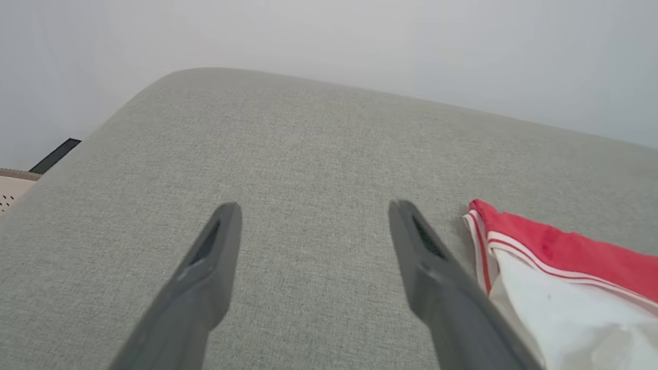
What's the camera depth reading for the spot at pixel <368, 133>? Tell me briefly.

Around 39.0 centimeters.

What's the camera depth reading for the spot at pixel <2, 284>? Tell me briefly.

Around 22.9 centimeters.

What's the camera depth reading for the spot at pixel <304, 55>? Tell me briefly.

Around 62.3 centimeters.

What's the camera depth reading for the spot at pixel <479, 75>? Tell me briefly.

Around 61.5 centimeters.

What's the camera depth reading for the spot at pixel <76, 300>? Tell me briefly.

Around 22.3 centimeters.

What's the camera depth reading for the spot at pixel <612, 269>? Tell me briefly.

Around 26.1 centimeters.

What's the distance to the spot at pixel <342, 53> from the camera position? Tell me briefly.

61.4 centimeters or so.

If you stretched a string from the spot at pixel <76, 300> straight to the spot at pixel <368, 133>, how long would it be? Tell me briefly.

That's roughly 28.6 centimeters.

